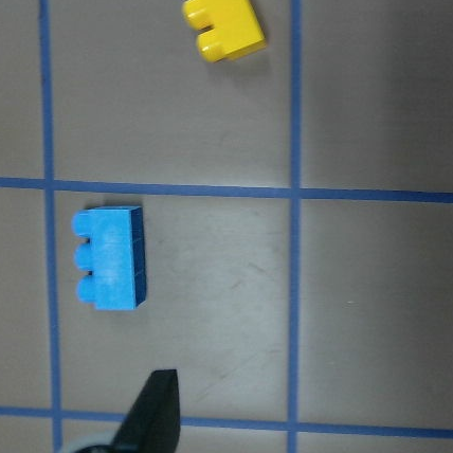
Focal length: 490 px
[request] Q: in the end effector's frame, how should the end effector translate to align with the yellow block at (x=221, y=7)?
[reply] Left 7.8 centimetres / up 19.4 centimetres
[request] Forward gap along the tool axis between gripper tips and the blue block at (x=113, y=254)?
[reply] 28.9 centimetres
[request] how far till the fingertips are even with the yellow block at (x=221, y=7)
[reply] 29.1 centimetres
